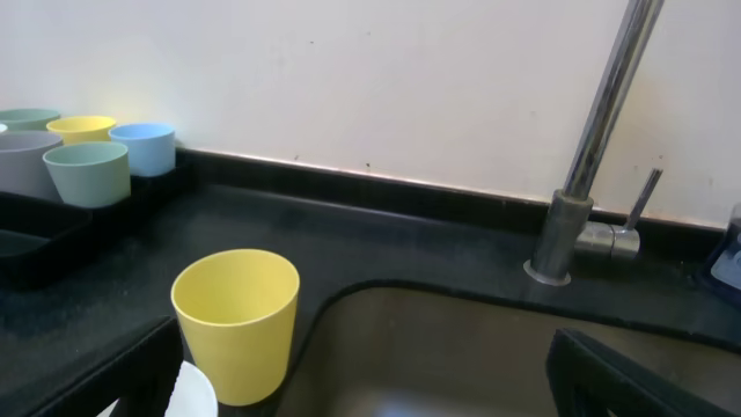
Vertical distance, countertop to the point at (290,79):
15.4 cm.
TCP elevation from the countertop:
16.3 cm.
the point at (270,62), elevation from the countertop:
17.2 cm.
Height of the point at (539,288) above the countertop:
0.0 cm.
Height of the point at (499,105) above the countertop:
15.3 cm.
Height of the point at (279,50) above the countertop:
18.7 cm.
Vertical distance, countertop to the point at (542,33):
23.6 cm.
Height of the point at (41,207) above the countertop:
3.3 cm.
